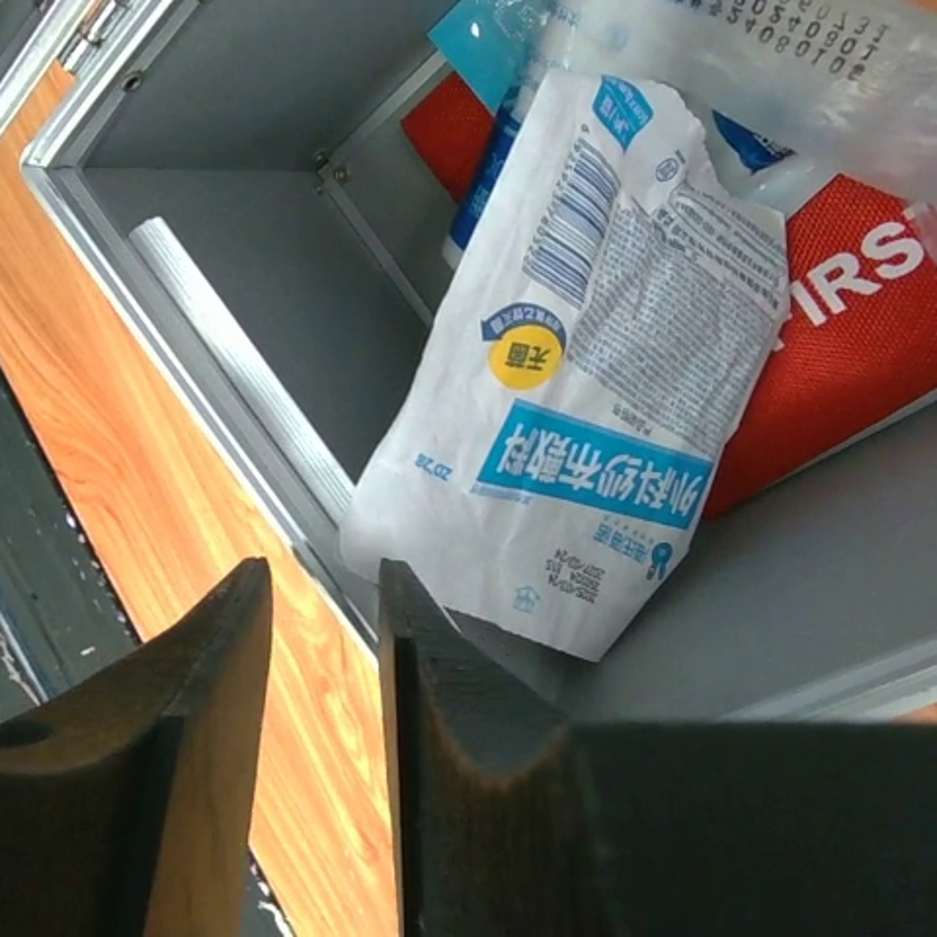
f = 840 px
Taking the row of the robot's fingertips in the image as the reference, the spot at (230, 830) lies below it.
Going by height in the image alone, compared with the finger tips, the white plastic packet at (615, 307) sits higher.
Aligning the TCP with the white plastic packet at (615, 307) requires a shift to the right.
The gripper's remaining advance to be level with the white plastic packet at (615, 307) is 5.1 cm.
